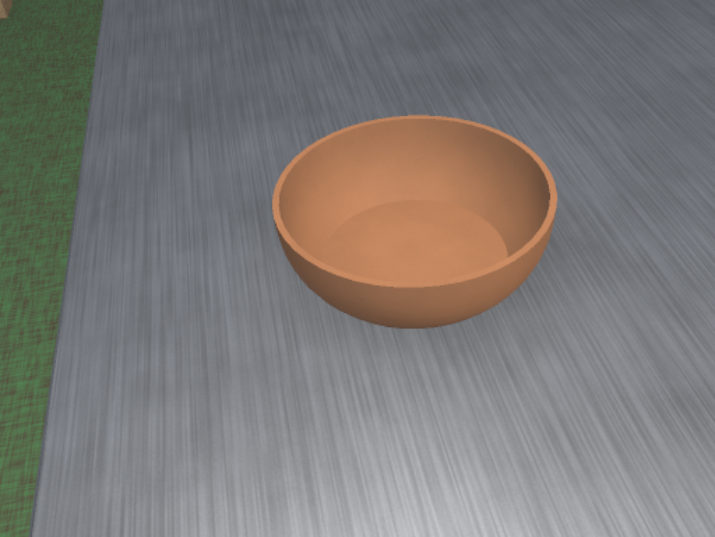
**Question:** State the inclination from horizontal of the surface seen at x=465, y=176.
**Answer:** ~61 degrees

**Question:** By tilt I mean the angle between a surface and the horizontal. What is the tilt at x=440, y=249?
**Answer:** ~0 degrees

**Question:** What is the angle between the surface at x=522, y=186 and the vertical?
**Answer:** ~15 degrees

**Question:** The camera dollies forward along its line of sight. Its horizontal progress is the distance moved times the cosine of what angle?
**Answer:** ~42 degrees

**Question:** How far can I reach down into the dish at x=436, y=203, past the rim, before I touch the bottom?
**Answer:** ~37 mm

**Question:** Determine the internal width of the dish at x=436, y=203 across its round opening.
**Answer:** ~114 mm

